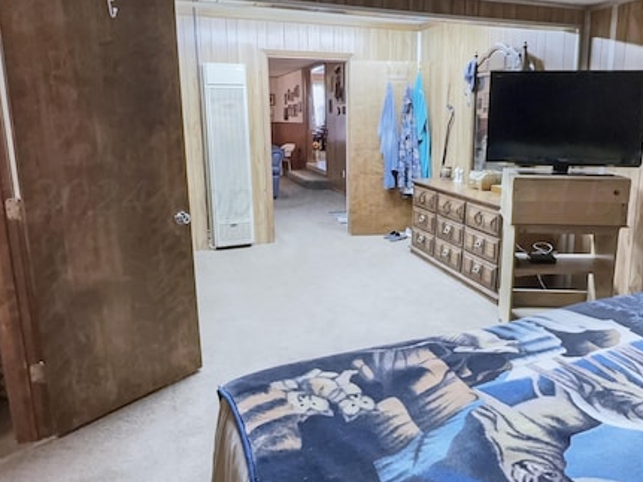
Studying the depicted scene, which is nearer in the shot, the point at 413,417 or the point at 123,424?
the point at 413,417

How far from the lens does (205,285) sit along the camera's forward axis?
4202mm

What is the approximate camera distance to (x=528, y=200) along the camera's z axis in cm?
291

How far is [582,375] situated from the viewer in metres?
1.35

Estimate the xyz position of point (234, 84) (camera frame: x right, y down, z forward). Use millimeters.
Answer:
(-876, -1626, 4897)

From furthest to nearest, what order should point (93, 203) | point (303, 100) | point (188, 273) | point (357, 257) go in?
point (303, 100)
point (357, 257)
point (188, 273)
point (93, 203)

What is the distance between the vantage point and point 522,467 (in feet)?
3.43

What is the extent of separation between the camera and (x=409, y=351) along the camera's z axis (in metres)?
1.54

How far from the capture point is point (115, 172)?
2327 mm

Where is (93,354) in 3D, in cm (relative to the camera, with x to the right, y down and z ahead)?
(-107, 52, 243)

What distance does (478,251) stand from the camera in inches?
148

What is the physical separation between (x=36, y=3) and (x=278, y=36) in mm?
3386

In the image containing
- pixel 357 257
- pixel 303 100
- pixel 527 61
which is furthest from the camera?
pixel 303 100

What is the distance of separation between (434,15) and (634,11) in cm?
139

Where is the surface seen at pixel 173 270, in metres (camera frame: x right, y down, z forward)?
(-0.77, 0.15, 2.64)

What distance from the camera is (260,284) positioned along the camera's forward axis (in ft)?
13.7

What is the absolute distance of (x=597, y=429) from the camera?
1.14 metres

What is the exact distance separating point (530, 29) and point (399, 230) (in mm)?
2726

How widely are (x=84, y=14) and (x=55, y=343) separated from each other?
4.82 ft

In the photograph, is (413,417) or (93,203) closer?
(413,417)

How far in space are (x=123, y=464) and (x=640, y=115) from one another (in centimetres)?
331

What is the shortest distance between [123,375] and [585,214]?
280 cm

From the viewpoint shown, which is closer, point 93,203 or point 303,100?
point 93,203
